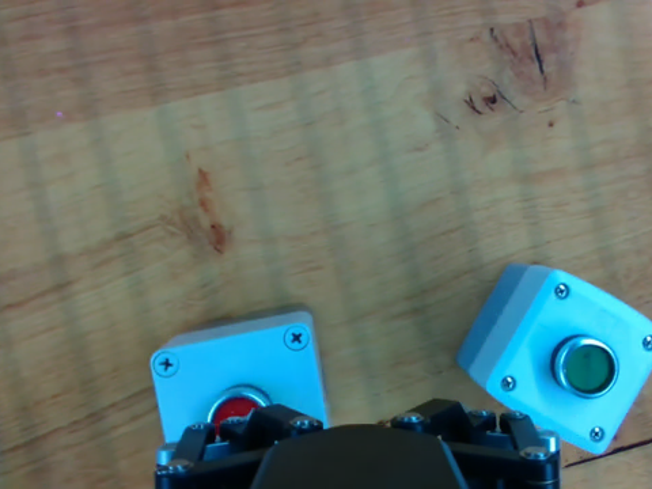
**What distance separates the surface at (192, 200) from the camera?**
370 millimetres

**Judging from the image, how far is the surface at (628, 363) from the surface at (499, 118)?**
161 millimetres

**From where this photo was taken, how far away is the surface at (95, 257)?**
370 millimetres

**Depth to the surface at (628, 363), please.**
301 millimetres

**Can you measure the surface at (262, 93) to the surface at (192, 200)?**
76 millimetres

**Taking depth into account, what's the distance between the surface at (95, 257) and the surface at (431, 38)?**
239 millimetres

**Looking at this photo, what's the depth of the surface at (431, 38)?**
371 millimetres

